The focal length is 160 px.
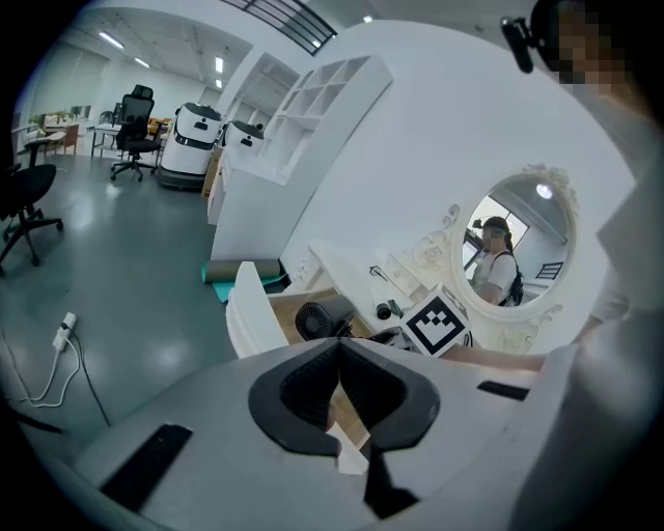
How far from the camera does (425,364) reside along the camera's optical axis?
64 mm

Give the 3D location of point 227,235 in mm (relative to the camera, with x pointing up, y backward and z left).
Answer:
(201, -968, 741)

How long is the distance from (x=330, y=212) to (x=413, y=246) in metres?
0.587

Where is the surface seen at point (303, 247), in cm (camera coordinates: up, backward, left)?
(13.2, -117.9, 23.0)

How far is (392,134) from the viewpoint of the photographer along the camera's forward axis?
28.79 inches

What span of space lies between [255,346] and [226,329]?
0.797 m

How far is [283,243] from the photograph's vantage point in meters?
1.293

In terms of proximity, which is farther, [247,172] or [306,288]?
[247,172]

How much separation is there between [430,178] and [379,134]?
479mm

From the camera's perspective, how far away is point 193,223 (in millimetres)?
1186

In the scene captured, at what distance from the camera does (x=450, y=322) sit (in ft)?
0.487

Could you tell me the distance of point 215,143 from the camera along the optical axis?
4.559 ft

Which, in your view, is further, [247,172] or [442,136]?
[247,172]

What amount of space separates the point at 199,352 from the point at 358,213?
115.5cm

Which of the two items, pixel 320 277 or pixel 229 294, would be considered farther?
pixel 320 277

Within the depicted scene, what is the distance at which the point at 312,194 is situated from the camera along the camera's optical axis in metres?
1.129

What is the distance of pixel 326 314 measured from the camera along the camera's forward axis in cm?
22.6
